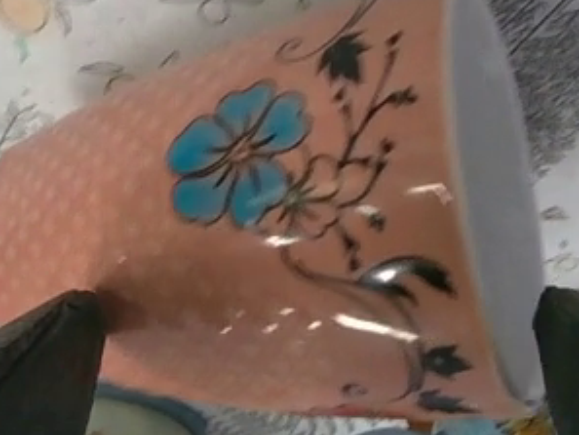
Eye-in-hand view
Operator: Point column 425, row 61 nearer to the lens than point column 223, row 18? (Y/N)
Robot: Y
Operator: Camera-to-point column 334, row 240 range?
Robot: It's roughly 5.0 inches from the lens.
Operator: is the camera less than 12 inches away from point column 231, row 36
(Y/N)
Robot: Y
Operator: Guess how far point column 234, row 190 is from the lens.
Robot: I'd estimate 5.3 inches.
